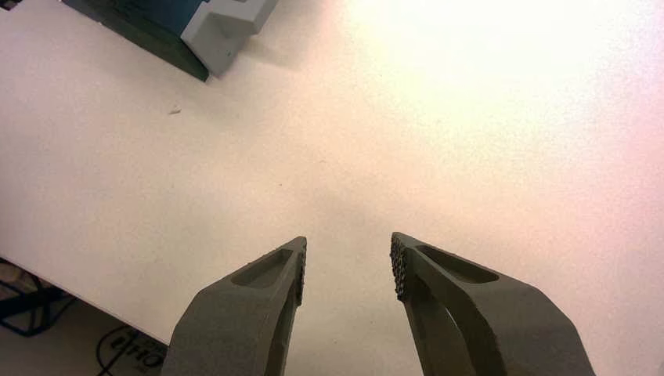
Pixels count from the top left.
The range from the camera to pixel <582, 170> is 0.352 meters.
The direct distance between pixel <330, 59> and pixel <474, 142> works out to 0.180 meters.
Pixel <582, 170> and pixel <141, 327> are 0.491 meters apart.
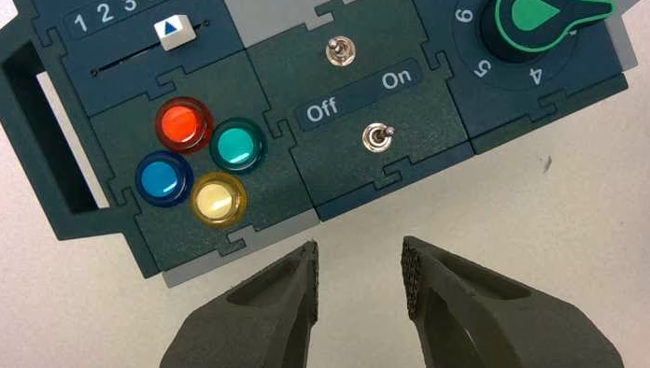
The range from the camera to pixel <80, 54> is 0.231 meters.
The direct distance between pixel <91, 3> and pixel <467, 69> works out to 0.216 meters.
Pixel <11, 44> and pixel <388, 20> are 0.214 meters apart.
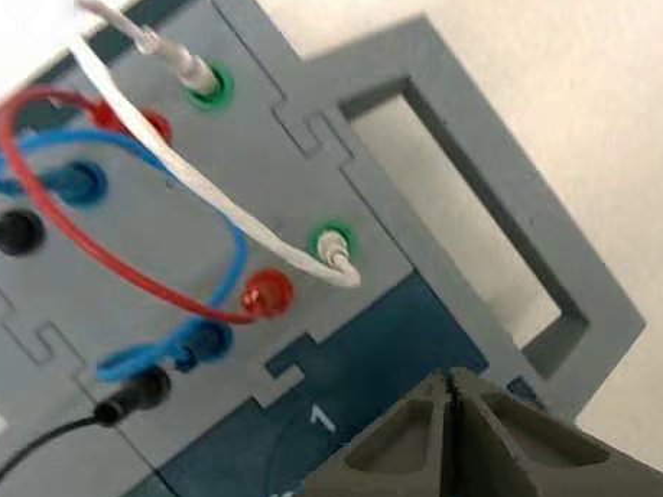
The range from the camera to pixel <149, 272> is 0.189 meters.
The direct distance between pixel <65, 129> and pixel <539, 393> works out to 0.158 meters.
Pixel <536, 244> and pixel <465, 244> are 0.087 meters apart.
